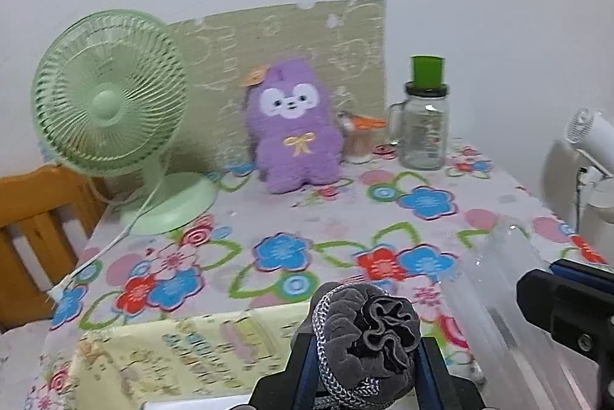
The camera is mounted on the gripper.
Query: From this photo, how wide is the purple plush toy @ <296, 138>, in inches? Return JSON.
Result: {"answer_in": 5.1}
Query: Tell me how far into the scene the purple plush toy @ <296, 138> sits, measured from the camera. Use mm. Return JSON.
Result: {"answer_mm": 535}
